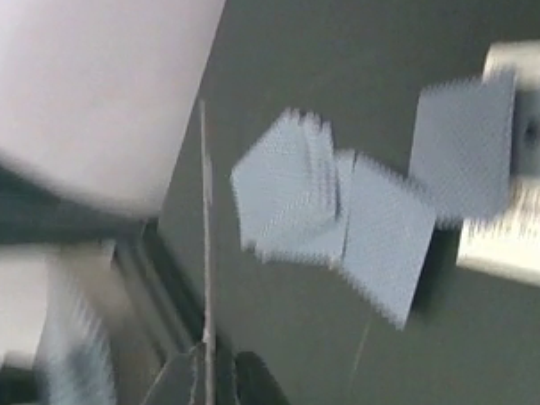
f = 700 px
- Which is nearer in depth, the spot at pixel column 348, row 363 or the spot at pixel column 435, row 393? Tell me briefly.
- The spot at pixel column 435, row 393 sits closer.
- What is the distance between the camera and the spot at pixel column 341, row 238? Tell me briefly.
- About 41 cm.
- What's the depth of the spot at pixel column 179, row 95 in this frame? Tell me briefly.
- It's about 68 cm away.
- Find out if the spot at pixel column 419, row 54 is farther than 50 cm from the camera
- nope
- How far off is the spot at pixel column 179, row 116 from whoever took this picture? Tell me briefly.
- I'd estimate 70 cm.
